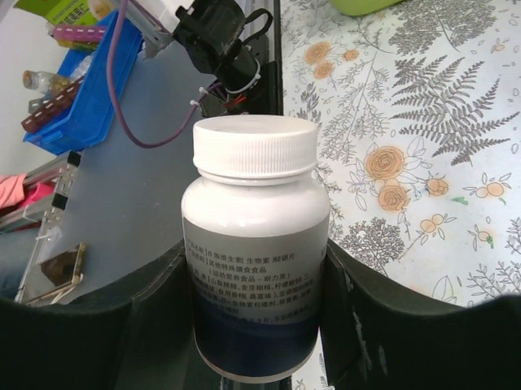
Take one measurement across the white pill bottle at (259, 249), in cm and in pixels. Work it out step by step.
True size ≈ 4.5 cm
Edge pixels: (186, 249), (325, 249)
Apparent size = 325 − 186 = 139 px
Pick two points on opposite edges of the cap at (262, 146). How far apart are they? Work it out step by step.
True size ≈ 3.6 cm
Edge pixels: (194, 146), (316, 146)
Apparent size = 316 − 194 = 122 px
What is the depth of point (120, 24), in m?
0.376
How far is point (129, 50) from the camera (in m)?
0.777
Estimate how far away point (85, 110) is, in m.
0.660
